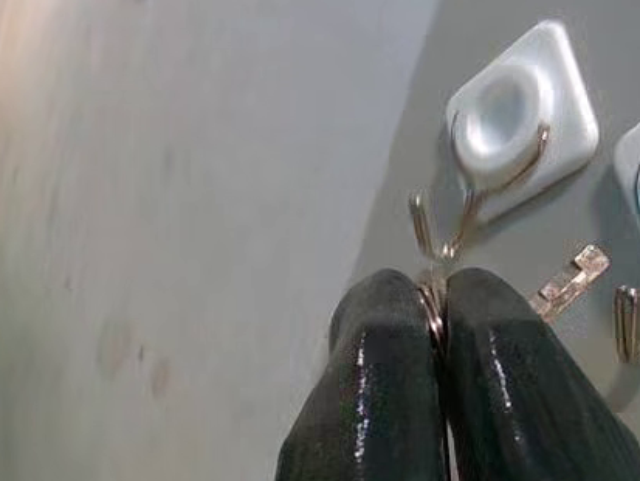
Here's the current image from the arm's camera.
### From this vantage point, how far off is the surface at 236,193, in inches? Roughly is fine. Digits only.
12

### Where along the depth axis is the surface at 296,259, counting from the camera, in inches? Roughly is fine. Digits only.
10

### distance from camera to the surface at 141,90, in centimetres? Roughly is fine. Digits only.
45

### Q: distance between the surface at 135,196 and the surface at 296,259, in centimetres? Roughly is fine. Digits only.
21

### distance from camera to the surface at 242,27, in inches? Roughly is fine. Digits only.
12

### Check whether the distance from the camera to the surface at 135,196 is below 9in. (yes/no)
no

